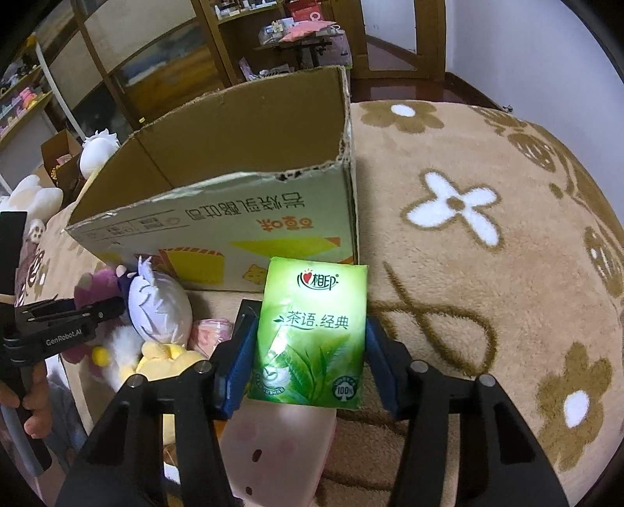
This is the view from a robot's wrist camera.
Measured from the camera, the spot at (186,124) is 19.4cm away.
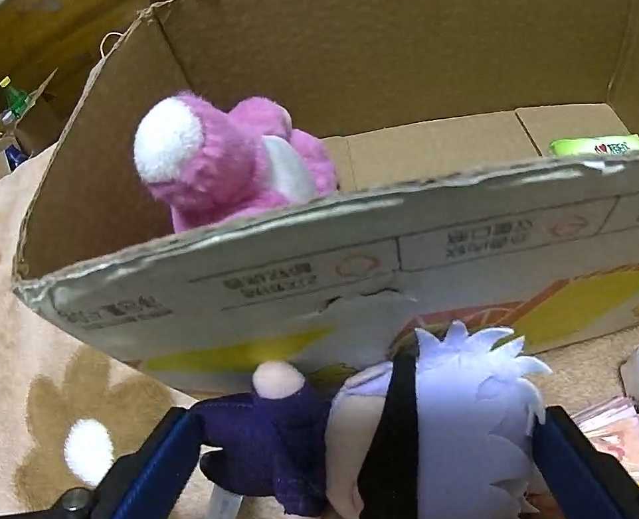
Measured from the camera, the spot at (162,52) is 15.2cm away.
